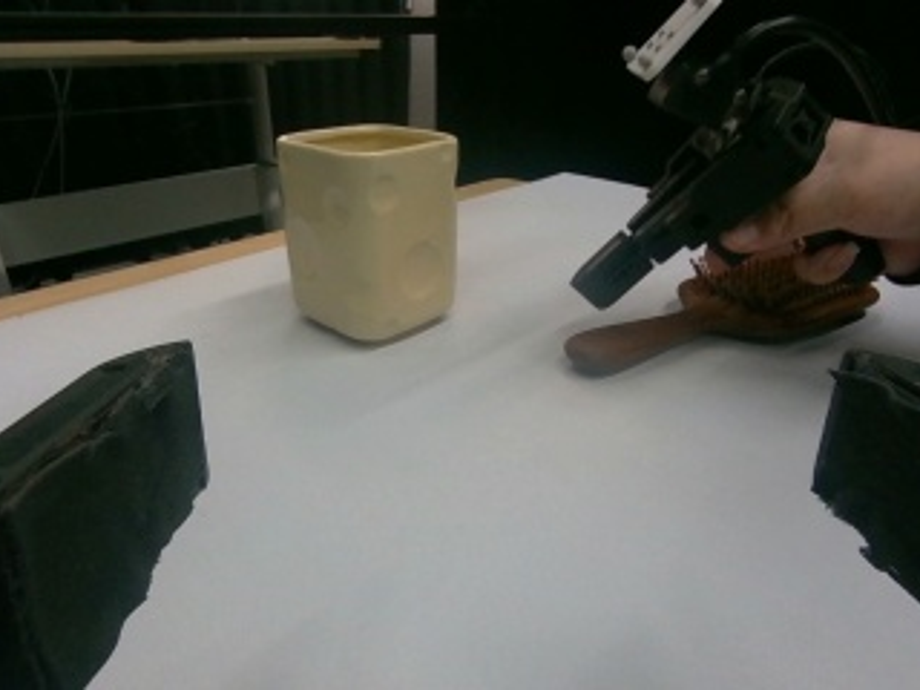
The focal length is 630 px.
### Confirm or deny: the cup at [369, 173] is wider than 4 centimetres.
yes

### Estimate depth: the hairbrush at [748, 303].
about 38.1 centimetres

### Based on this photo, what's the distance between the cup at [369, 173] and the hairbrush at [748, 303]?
about 24.1 centimetres

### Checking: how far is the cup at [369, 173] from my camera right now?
about 31.1 centimetres

